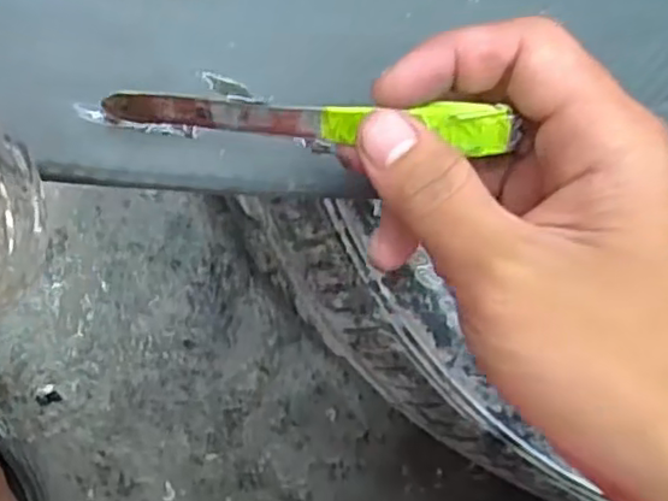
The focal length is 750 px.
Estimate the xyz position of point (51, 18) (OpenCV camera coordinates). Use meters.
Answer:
(-0.101, -0.083, 0.255)

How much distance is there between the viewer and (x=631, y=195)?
0.202 metres

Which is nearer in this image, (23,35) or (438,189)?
(438,189)

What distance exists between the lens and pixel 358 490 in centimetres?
62.7

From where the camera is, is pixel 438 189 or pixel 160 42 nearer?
pixel 438 189

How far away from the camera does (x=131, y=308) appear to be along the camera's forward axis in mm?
568

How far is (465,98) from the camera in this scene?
0.747 ft

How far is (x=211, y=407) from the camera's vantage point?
58.9 centimetres

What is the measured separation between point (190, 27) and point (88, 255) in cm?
33.4

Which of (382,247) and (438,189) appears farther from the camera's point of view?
(382,247)

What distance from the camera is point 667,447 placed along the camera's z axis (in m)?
0.198

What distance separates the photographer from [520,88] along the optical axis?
0.215 m

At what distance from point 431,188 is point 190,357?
0.412 metres

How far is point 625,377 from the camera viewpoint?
0.636 ft

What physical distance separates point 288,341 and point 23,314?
209mm

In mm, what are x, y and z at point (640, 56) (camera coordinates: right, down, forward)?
(117, -76, 313)

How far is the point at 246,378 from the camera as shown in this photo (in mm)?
596

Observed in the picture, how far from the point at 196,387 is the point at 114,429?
0.072 m

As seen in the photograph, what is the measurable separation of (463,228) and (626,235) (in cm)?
3.9

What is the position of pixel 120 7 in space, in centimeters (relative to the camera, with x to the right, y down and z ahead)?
(-7.7, -8.7, 26.0)

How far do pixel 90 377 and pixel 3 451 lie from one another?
0.089m
